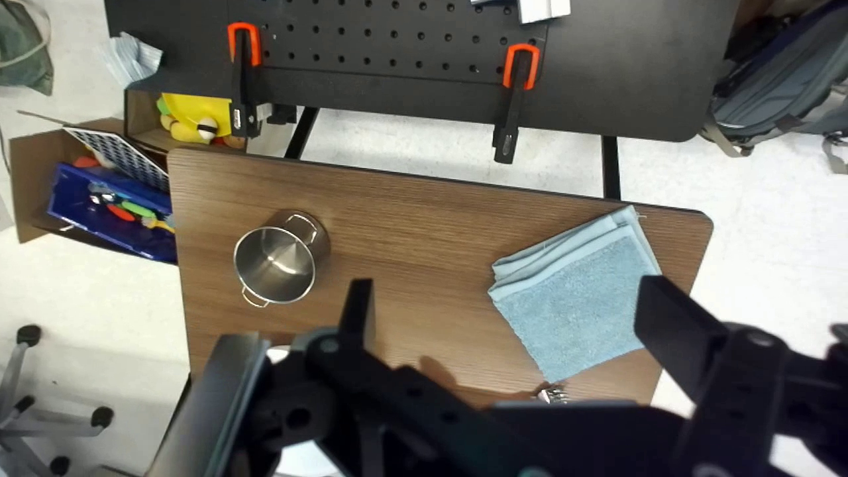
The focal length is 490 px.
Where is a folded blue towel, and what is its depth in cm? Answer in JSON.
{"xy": [576, 298], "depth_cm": 54.5}
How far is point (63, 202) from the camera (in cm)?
121.5
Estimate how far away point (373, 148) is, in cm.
126.4
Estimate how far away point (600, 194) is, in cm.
122.2
